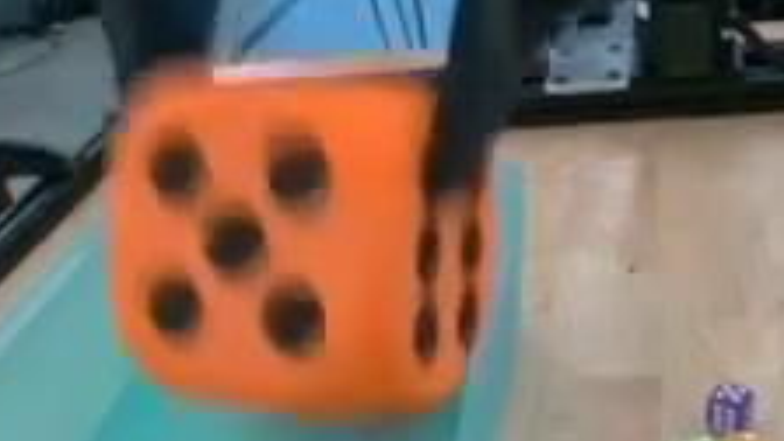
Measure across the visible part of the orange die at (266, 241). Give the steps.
Real span ~ 9.9 cm
Opposite edges: (110, 241), (491, 241)
Span in pixels = 491 - 110 = 381 px
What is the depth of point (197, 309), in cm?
28.2
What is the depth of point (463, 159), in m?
0.267
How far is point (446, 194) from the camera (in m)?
0.268
